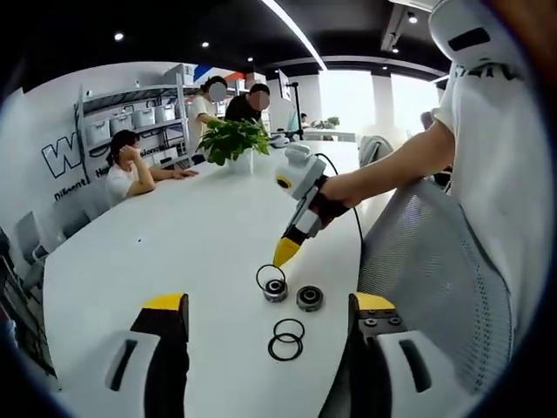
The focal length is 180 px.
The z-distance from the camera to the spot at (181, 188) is 0.85 m.
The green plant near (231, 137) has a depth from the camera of 0.83 m.
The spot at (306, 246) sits 0.39 m from the camera.
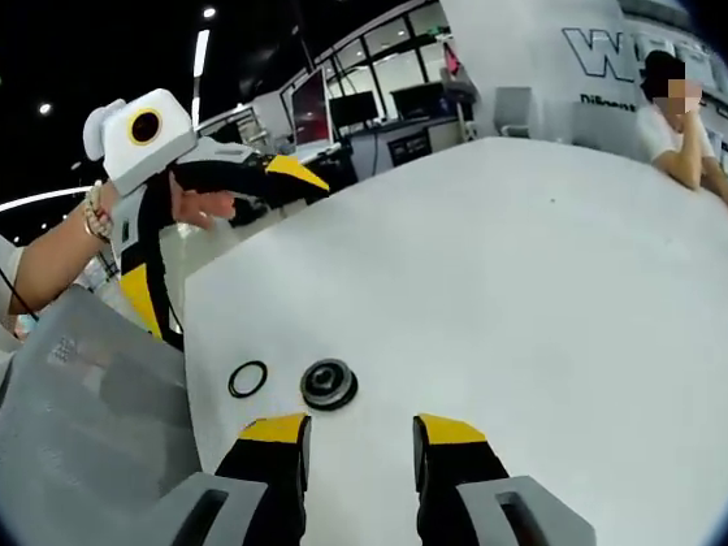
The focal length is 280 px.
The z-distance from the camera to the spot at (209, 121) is 4.23 m.
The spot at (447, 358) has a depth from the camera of 0.20 m.
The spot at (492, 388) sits 0.17 m from the camera.
